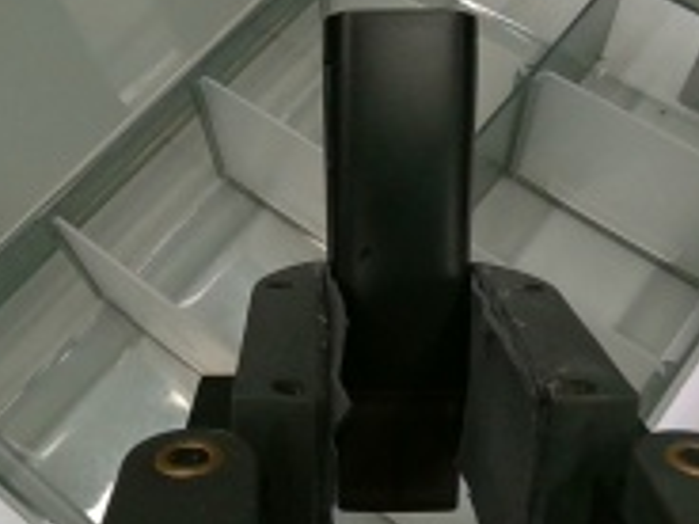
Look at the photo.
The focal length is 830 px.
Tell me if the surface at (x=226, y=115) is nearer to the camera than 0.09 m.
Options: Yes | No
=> No
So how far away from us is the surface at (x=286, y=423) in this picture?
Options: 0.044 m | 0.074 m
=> 0.074 m
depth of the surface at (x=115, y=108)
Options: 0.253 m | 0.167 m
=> 0.253 m
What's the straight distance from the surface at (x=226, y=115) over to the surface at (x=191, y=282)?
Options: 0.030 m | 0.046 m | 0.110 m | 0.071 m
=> 0.046 m
